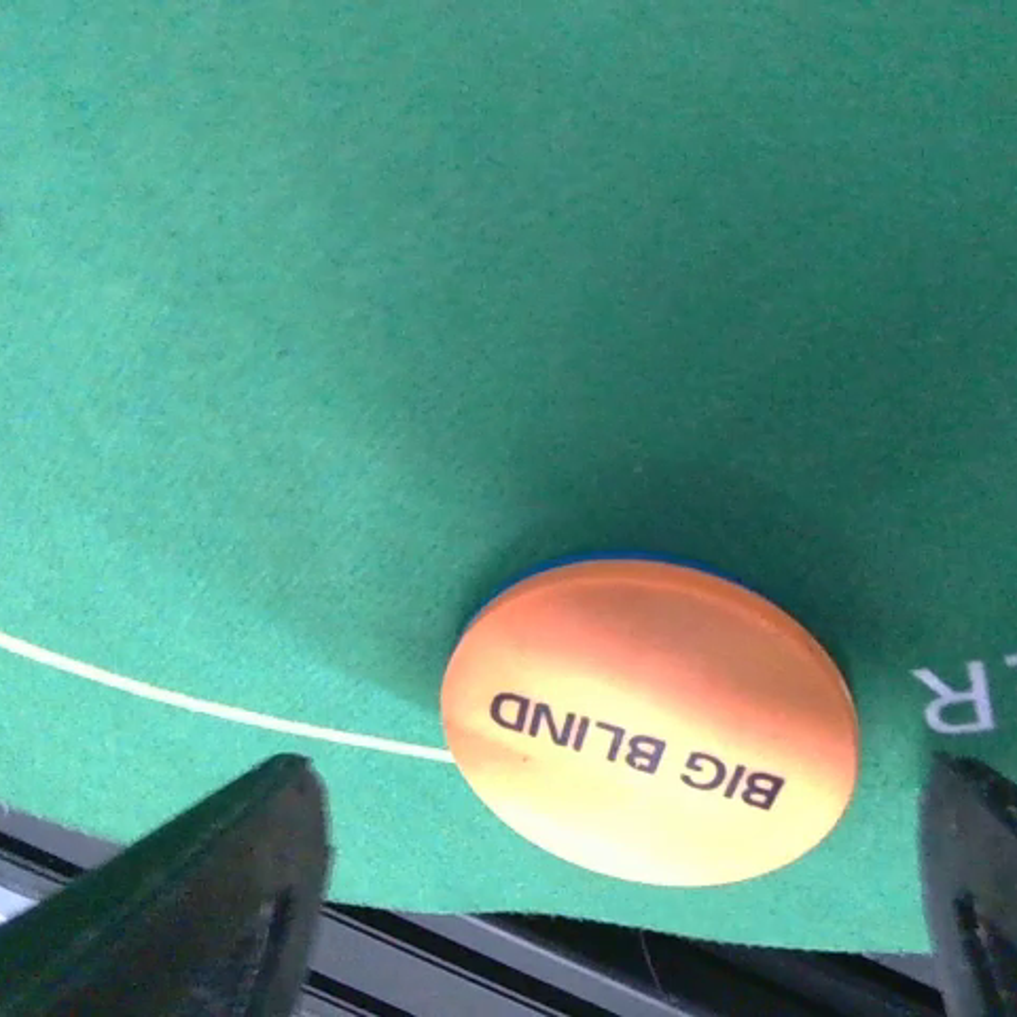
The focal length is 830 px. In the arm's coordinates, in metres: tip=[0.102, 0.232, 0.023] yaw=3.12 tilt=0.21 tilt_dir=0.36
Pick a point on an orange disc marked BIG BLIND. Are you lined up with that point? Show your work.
Orange disc marked BIG BLIND: pixel (649, 721)
Spot straight below the gripper: (631, 783)
Offset right in the image ≈ 0.002 m
Offset up in the image ≈ 0.010 m
Image right, in the arm's axes = (cos(yaw), sin(yaw)) = (cos(3.12), sin(3.12)) = (-1.000, 0.022)
Image up, in the arm's axes = (-sin(yaw), cos(yaw)) = (-0.022, -1.000)
Move = offset right · image right + offset up · image up = 0.002 · (-1.000, 0.022) + 0.010 · (-0.022, -1.000) = (-0.002, -0.010) m
New position = tip + move = (0.102, 0.232) + (-0.002, -0.010) = (0.100, 0.222) m
Distance to move = √((-0.002)² + (-0.010)²) = 0.010 m
Lined up (within 0.02 m)? 0.010 < 0.02, so yes
